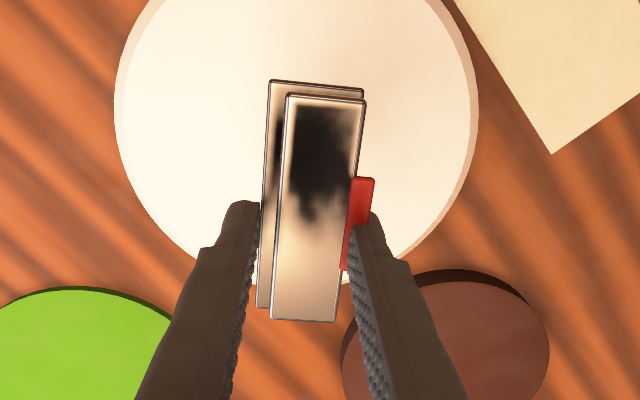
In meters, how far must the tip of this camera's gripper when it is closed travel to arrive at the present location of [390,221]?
0.157

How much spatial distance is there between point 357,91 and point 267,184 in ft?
0.147

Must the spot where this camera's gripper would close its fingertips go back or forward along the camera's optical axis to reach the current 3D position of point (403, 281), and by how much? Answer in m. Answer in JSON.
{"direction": "back", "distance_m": 0.048}

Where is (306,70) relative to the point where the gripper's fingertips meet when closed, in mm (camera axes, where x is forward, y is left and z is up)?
(105, 2, 89)

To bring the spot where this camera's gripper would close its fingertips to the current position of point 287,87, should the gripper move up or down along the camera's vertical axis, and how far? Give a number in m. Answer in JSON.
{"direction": "up", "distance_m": 0.046}

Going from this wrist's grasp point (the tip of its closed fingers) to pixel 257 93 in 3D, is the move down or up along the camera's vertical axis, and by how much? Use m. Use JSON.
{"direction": "up", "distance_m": 0.076}

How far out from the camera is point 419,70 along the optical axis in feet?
0.904

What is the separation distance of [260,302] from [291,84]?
86 millimetres

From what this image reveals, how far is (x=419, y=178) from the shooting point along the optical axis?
303 millimetres

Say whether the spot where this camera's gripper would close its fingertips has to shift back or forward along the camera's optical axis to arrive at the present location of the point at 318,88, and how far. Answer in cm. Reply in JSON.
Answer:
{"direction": "back", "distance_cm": 2.2}

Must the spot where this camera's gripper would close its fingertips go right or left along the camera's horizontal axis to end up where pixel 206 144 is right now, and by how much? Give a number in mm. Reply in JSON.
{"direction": "left", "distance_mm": 67}

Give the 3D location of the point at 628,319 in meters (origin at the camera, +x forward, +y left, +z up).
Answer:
(0.373, -0.258, -0.100)

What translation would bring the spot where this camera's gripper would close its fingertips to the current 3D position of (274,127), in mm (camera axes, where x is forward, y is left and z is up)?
(-18, 9, 34)

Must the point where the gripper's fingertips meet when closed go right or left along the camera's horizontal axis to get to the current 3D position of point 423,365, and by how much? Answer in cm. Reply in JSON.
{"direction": "right", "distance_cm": 2.7}

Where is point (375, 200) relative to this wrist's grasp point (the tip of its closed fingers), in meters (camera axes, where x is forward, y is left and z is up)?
(0.140, -0.045, 0.009)

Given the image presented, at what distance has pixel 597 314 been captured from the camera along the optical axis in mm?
370

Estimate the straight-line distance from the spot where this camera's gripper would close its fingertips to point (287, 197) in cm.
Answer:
2.1

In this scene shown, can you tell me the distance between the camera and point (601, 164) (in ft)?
1.047

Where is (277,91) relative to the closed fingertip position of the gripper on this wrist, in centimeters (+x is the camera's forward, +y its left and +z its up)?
(-2.2, 0.7, 4.5)
